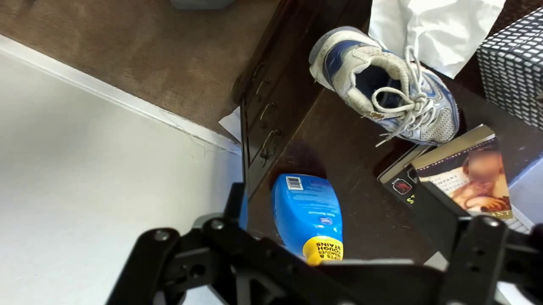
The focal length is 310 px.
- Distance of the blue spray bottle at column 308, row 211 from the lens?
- approximately 48.5 cm
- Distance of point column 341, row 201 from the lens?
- approximately 62.0 cm
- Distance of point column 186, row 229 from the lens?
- approximately 90.3 cm
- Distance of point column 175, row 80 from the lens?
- approximately 125.5 cm
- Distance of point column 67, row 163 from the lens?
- approximately 86.3 cm
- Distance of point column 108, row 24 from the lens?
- approximately 110.8 cm
